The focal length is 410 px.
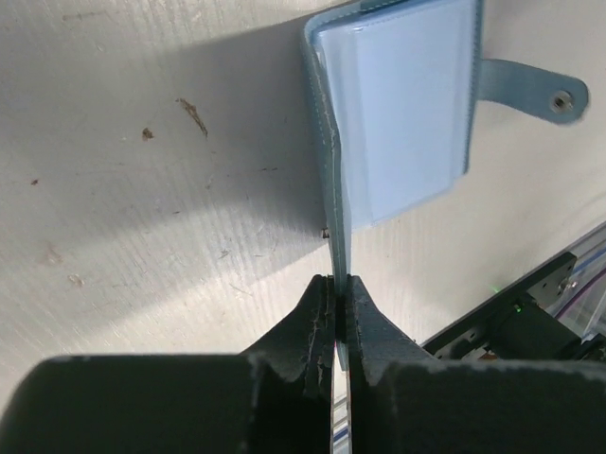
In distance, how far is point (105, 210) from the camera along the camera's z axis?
0.487 ft

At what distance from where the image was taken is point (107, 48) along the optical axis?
0.124 metres

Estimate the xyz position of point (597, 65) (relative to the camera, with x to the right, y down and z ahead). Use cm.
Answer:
(18.7, -10.4, 24.6)

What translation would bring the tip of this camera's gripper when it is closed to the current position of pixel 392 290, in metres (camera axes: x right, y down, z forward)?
(0.045, 0.019, 0.116)

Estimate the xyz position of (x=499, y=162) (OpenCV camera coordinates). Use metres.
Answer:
(0.123, -0.040, 0.248)

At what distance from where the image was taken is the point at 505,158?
0.249 m

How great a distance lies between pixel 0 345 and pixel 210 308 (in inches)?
2.97

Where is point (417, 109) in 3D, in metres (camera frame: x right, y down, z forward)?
(0.051, -0.053, 0.182)

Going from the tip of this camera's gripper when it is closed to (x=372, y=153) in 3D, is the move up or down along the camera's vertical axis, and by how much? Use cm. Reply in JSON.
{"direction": "up", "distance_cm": 5.6}

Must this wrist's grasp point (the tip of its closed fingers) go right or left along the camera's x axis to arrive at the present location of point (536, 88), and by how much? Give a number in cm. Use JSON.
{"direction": "right", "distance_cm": 8.9}

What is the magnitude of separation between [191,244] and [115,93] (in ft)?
0.211

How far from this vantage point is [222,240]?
0.586 feet

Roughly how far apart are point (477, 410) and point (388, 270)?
0.733 feet

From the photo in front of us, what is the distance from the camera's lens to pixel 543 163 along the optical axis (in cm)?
27.6

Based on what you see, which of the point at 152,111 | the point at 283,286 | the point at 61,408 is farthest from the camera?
the point at 283,286

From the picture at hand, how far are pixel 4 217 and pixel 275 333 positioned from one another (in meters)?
0.099

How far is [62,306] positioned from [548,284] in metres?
0.408

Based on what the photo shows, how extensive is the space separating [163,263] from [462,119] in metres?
0.153

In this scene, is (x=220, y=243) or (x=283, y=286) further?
(x=283, y=286)

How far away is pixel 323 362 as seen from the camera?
73 millimetres

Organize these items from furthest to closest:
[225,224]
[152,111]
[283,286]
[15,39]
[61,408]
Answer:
[283,286]
[225,224]
[152,111]
[15,39]
[61,408]

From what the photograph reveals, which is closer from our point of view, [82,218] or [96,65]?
[96,65]

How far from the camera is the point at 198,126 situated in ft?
0.486

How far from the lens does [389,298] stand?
0.878ft

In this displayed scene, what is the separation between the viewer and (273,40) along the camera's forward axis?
14.5 centimetres

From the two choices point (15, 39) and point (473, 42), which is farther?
point (473, 42)

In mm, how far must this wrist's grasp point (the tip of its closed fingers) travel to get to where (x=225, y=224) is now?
58
